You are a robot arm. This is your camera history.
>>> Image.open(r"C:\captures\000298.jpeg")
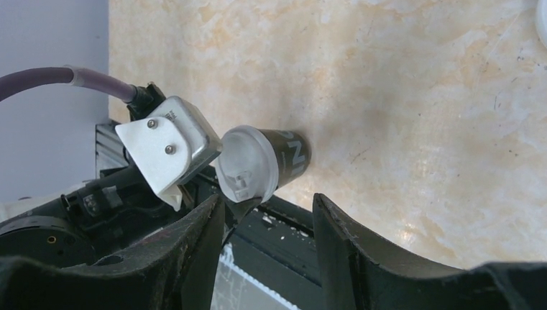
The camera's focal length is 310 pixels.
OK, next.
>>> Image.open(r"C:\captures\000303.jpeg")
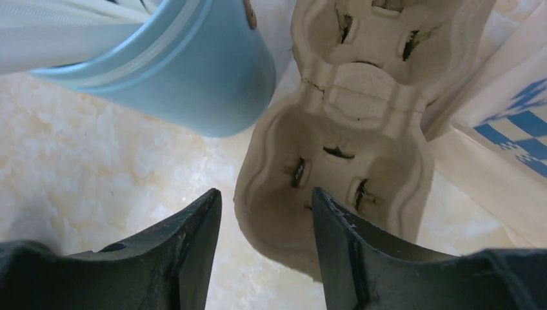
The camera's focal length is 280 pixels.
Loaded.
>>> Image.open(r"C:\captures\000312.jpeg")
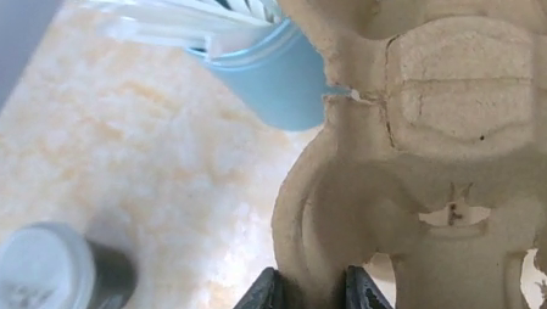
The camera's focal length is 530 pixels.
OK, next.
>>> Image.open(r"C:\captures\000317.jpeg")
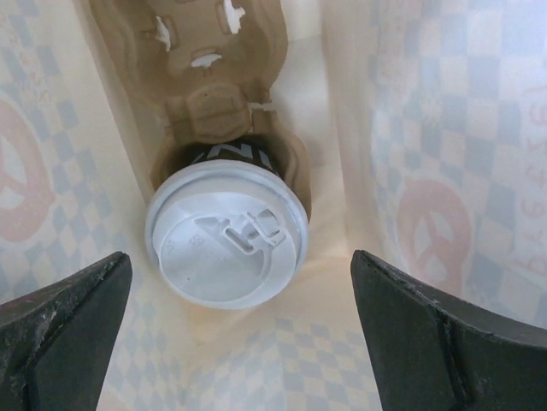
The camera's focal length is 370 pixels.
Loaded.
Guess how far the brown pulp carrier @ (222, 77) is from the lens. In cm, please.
23.1 centimeters.
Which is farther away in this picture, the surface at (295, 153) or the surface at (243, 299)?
The surface at (295, 153).
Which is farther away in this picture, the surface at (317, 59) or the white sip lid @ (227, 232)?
The surface at (317, 59).
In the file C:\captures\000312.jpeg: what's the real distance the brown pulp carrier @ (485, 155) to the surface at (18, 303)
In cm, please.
39.3 centimeters.
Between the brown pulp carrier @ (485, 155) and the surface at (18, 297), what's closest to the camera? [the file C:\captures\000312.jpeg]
The brown pulp carrier @ (485, 155).
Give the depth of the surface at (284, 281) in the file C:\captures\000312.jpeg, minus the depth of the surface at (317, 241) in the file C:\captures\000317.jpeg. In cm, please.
-20.6 centimeters.
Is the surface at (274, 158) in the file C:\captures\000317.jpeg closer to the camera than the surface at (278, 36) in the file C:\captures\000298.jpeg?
Yes.
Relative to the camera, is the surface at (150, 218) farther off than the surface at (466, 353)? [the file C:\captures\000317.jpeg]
Yes.
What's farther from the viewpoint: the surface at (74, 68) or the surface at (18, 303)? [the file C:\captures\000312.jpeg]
The surface at (74, 68).
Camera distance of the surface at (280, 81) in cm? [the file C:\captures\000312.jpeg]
38.9 centimeters.
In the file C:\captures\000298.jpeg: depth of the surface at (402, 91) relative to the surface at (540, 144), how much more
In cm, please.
6.4 centimeters.
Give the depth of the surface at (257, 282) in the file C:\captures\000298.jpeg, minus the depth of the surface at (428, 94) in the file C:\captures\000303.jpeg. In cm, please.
35.4 centimeters.
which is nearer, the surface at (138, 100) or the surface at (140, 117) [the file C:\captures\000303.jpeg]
The surface at (138, 100).
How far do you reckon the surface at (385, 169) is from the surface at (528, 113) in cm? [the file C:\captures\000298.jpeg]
13.9 centimeters.
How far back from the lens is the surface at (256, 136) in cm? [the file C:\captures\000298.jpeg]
33.3 centimeters.
